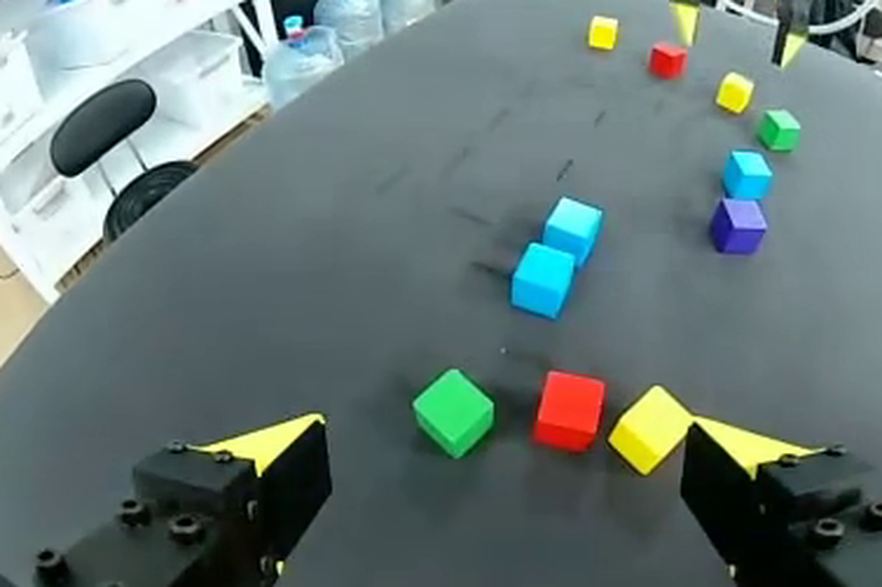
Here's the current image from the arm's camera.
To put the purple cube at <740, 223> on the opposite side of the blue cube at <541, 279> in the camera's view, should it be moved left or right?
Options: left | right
left
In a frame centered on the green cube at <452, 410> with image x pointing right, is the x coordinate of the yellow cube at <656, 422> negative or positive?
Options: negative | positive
positive
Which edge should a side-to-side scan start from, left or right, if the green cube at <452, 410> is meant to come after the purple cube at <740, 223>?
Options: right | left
right
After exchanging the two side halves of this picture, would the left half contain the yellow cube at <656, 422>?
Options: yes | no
yes
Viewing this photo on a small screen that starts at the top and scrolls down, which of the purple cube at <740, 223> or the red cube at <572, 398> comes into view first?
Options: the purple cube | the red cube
the purple cube
